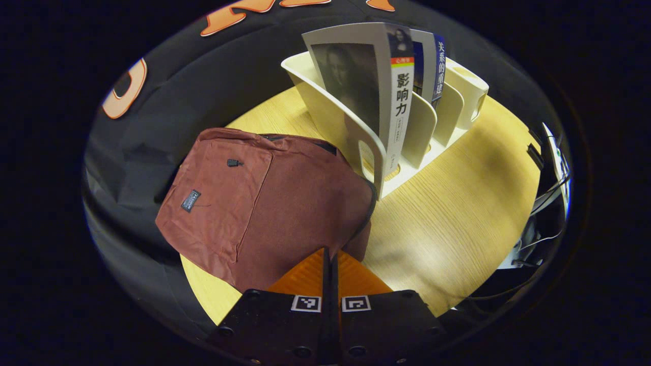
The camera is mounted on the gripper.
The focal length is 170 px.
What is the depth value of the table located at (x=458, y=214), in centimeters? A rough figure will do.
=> roughly 18 centimeters
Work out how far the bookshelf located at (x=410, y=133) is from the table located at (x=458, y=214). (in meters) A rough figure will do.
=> roughly 0.15 meters
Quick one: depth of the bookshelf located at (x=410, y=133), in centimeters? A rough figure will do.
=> roughly 20 centimeters
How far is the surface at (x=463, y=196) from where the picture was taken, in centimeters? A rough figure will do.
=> roughly 19 centimeters
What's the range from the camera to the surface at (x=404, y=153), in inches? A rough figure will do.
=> roughly 10 inches
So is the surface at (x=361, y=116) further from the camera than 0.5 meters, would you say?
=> nope
